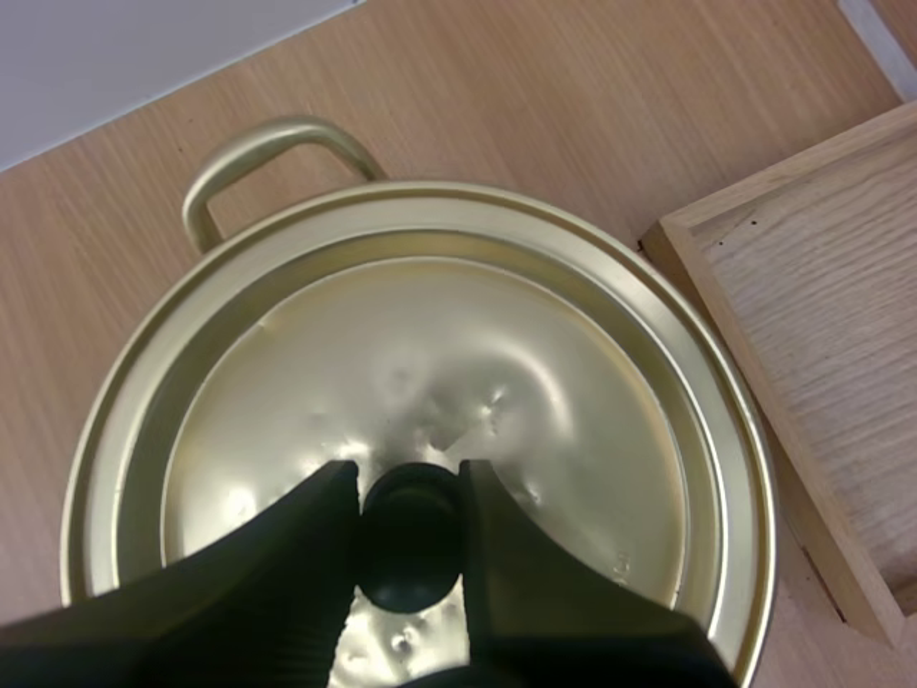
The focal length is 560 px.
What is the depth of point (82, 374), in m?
0.225
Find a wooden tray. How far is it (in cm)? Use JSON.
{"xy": [797, 258], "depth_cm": 21.2}
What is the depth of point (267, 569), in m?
0.076
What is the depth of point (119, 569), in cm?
13.3
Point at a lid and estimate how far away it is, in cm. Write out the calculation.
Position in the image: (387, 323)
Opposite edges: (125, 352), (757, 428)
Apparent span = √((757 − 125)² + (428 − 352)²) = 637 px
Real span ≈ 16.1 cm
Depth = focal length × real span ÷ apparent span = 560 × 16.1 ÷ 637 = 14.2 cm
